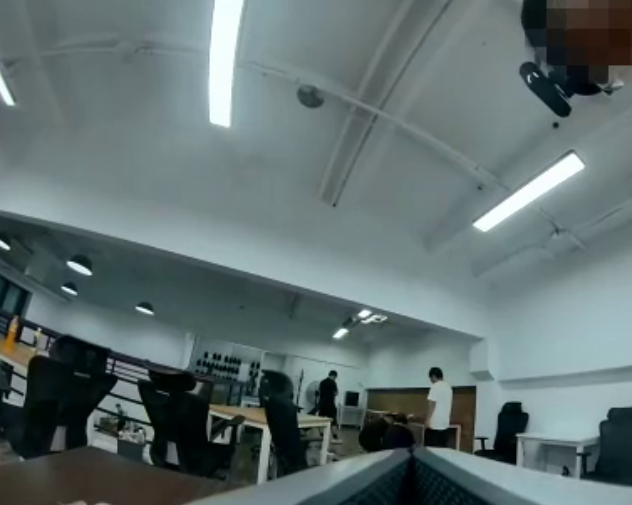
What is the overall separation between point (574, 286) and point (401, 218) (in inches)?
95.82

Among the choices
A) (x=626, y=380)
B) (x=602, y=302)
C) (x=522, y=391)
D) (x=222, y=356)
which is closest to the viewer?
(x=626, y=380)

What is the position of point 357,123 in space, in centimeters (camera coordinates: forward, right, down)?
(246.3, 34.8, -127.9)

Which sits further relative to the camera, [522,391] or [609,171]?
[522,391]

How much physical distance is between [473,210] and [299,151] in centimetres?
215.7

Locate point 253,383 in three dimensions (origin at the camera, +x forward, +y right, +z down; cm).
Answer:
(442.3, -126.9, 234.0)

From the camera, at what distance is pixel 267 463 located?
1.52 meters

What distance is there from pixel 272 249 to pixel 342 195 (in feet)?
3.62

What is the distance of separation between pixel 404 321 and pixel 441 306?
56.5 cm

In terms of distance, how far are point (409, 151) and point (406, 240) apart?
1301 millimetres

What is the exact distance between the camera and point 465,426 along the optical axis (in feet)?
9.41

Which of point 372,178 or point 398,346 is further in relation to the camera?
point 398,346

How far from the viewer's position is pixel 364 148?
261.2 centimetres

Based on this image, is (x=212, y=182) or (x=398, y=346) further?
(x=398, y=346)

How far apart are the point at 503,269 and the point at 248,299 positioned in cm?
462.0

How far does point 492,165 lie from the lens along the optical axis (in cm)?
224.9

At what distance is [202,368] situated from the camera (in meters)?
4.43

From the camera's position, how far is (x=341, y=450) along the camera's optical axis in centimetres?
367.7

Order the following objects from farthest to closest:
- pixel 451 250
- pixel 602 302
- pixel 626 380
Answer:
pixel 451 250
pixel 602 302
pixel 626 380

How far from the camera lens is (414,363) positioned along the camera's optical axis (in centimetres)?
457.0

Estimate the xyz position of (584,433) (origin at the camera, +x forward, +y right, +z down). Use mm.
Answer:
(1170, 2701, 1787)

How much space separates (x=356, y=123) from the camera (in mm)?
2471

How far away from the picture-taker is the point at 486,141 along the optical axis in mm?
2091
